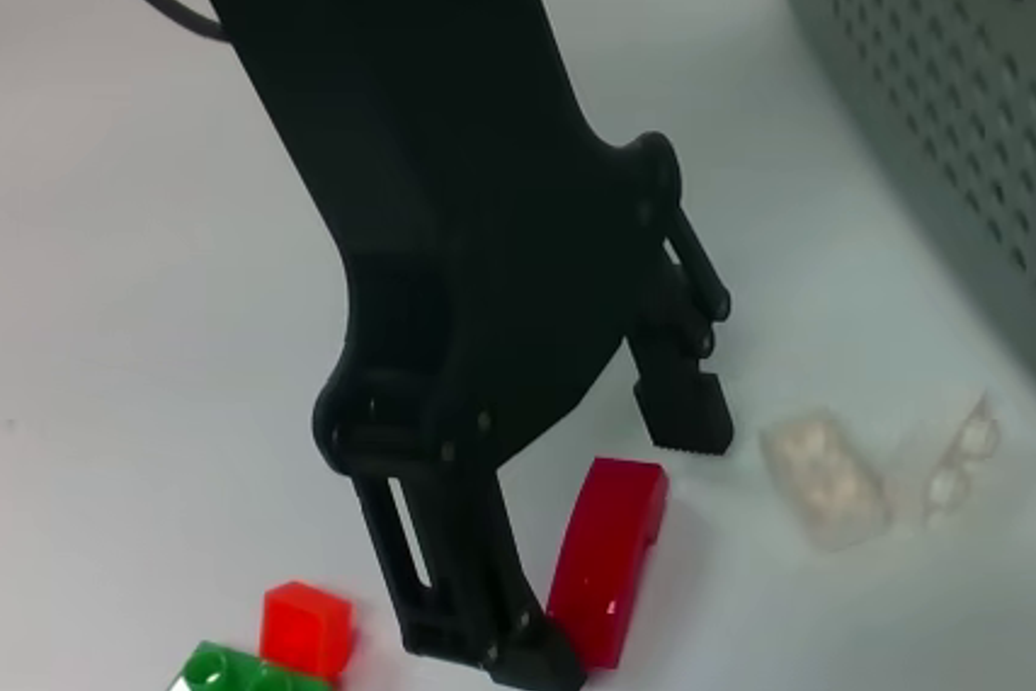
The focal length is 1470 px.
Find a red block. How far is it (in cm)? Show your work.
Pixel: (607, 561)
Edge pixels: (561, 550), (642, 575)
Span in the image = √((642 - 561)² + (575 - 550)²) = 85 px
Actual span ≈ 1.7 cm
Depth = focal length · actual span / span in the image = 1470 · 1.7 / 85 = 29.4 cm
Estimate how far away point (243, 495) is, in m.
0.34
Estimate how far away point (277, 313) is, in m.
0.38
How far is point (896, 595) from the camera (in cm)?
30.3
